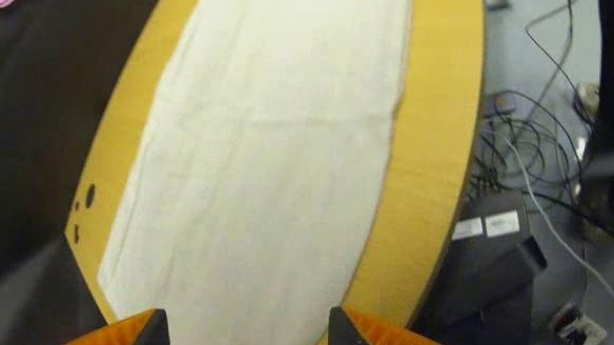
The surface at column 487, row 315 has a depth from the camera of 38.9 cm.
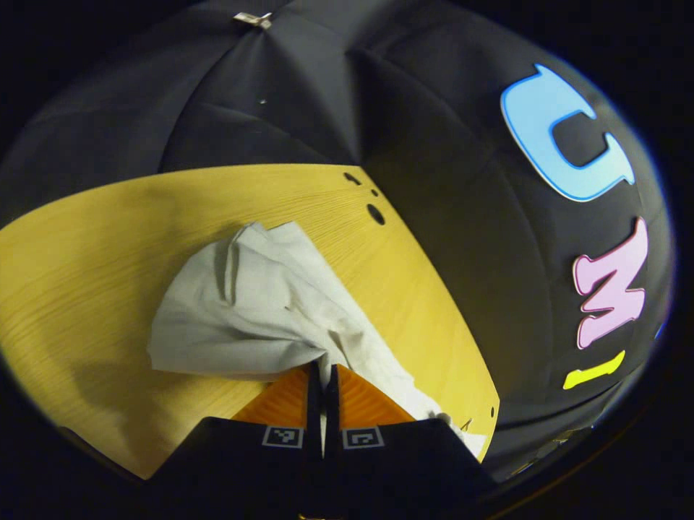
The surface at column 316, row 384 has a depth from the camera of 10.1 cm.
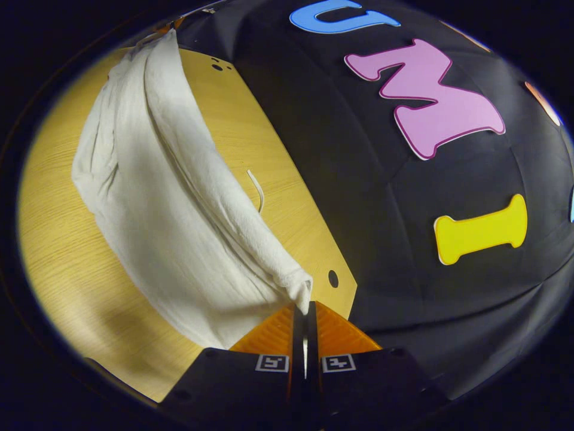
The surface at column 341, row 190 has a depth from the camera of 52.2 cm.
